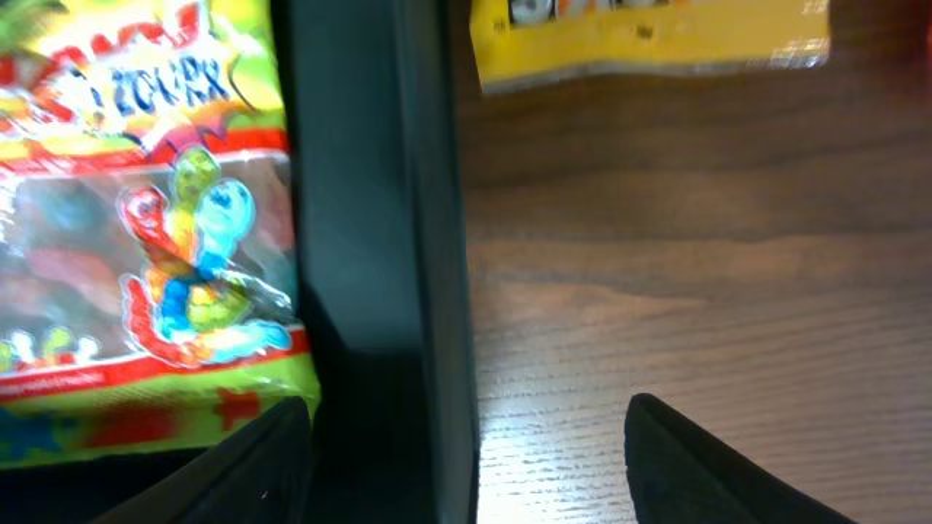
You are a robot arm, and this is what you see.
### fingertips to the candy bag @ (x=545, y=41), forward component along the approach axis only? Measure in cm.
Approximately 8.7 cm.

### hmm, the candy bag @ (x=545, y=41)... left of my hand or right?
Right, judging by the image.

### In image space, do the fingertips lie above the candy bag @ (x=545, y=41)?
No.

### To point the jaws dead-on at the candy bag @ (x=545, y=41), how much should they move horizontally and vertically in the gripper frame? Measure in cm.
Move 2.5 cm right and 7.2 cm up.

